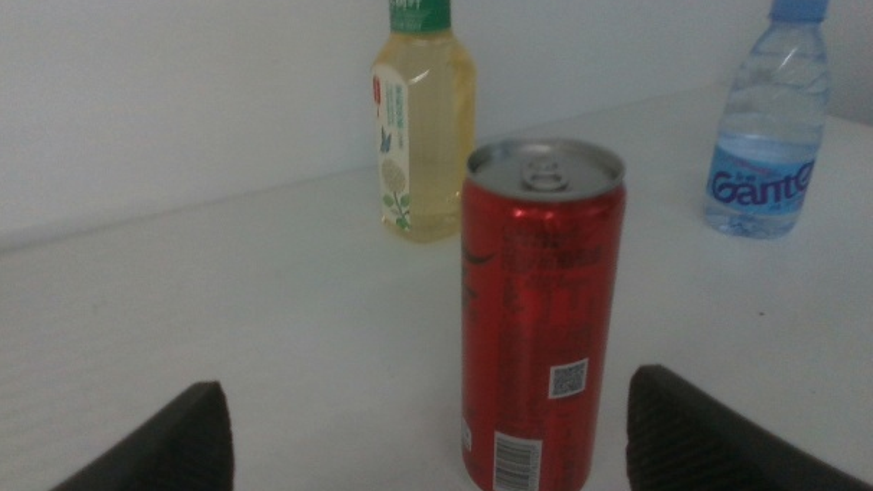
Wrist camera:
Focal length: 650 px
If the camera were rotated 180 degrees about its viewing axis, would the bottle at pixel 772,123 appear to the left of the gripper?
yes
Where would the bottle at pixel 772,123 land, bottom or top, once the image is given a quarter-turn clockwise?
bottom
